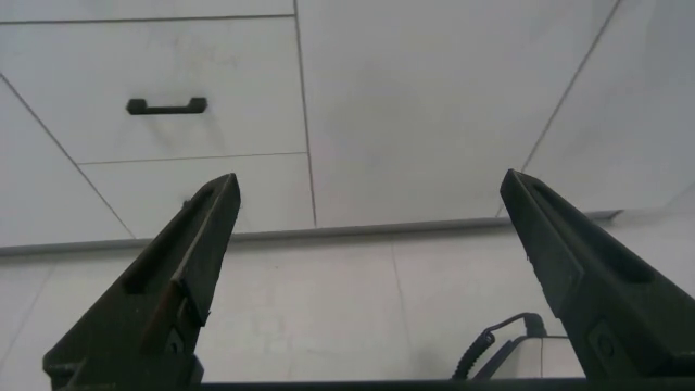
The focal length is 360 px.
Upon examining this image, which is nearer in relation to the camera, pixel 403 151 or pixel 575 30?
pixel 575 30

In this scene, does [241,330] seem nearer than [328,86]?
No

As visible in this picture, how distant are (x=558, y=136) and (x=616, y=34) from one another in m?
0.170

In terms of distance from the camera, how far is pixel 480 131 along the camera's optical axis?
21.77 inches

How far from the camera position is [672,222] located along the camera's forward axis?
2.938 ft

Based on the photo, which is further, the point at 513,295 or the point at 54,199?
the point at 513,295

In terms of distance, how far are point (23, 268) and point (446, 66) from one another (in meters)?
0.921

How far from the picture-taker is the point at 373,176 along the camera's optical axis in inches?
23.95

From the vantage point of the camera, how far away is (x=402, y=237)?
2.721 ft

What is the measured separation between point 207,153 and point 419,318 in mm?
501

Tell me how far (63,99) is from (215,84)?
0.191 metres

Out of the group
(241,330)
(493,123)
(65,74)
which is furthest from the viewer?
(241,330)

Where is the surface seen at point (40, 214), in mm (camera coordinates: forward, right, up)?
(608, -530, -23)

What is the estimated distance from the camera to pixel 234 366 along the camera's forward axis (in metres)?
0.645

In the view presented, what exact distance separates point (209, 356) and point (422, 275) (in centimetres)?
45.4

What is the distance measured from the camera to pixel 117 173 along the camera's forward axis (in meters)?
0.547

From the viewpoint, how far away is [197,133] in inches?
19.66

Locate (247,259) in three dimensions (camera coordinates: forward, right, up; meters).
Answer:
(0.781, -0.219, -0.127)

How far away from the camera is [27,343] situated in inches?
25.84

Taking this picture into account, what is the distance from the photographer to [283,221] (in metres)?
0.682

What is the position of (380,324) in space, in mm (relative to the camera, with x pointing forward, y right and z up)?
(703, 66, -242)

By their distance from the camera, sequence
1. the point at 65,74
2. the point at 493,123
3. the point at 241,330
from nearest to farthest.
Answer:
the point at 65,74 < the point at 493,123 < the point at 241,330

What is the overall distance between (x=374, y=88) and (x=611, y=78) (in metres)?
0.344
